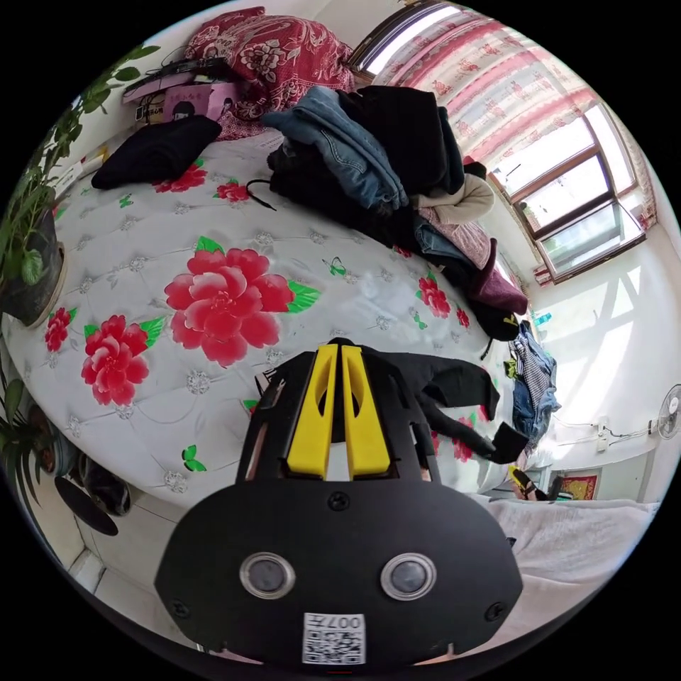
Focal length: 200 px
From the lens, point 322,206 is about 527 mm away.
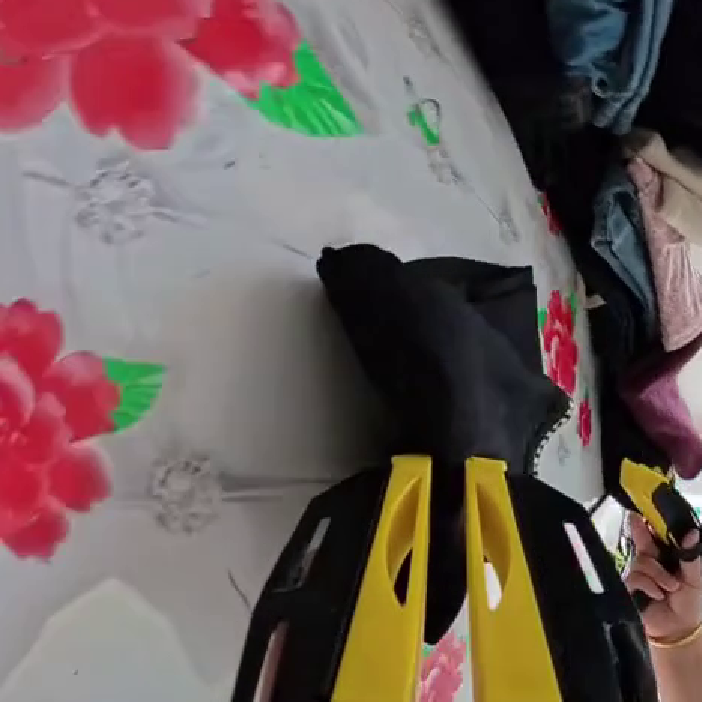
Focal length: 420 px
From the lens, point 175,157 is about 224 mm away.
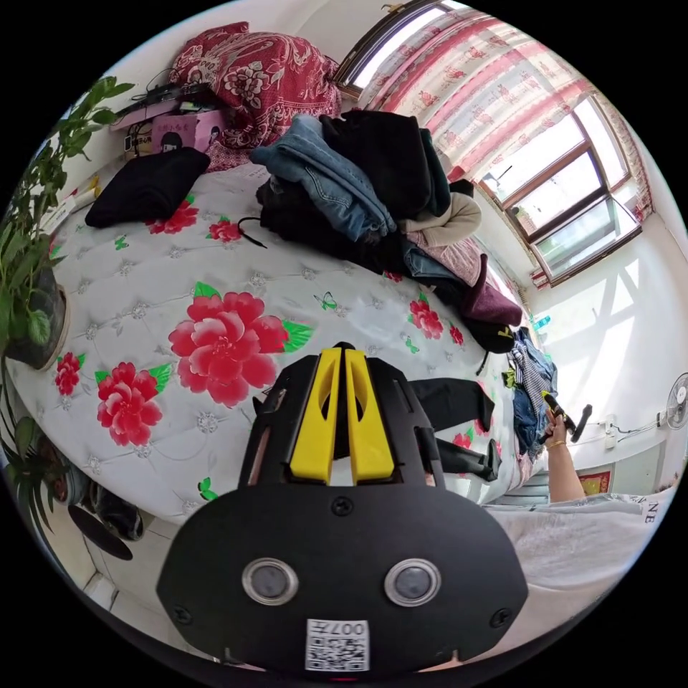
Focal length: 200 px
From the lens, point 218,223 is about 492 mm away.
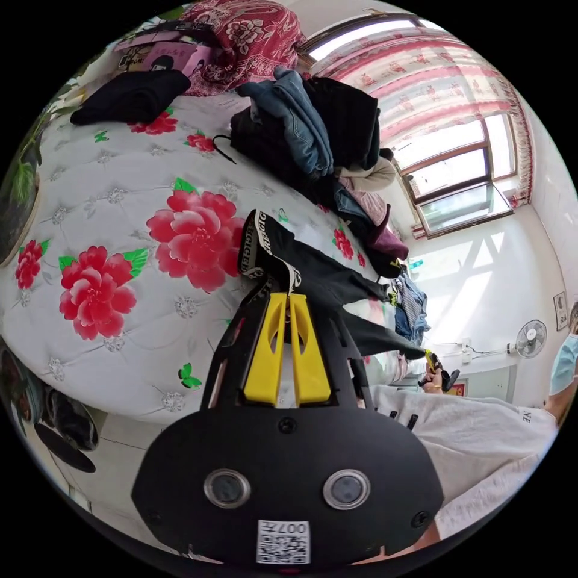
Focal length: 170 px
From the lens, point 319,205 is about 812 mm away.
